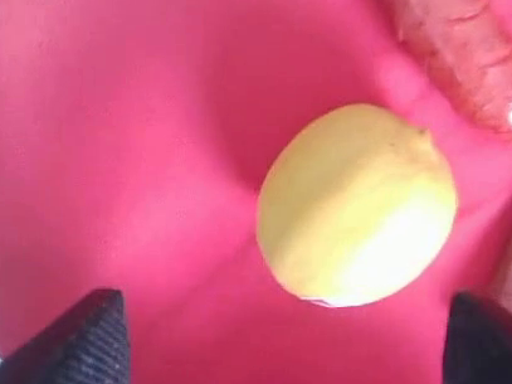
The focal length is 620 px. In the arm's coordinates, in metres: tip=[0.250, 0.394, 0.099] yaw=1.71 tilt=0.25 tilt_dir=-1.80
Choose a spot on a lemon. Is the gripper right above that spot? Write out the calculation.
Lemon: pixel (357, 198)
Where the gripper would land: (335, 228)
Gap right in the image: about 0.005 m
Gap up in the image: about 0.009 m
Image right, in the arm's axes = (cos(yaw), sin(yaw)) = (cos(1.71), sin(1.71)) = (-0.139, 0.990)
Image up, in the arm's axes = (-sin(yaw), cos(yaw)) = (-0.990, -0.139)
Move = gap right * image right + gap up * image up = 0.005 * (-0.139, 0.990) + 0.009 * (-0.990, -0.139) = (-0.010, 0.004) m
New position = tip + move = (0.250, 0.394) + (-0.010, 0.004) = (0.240, 0.398) m
Distance to move = sqrt((-0.010)^2 + 0.004^2) = 0.011 m
Lined up (within 0.02 m)? 0.011 < 0.02, so yes
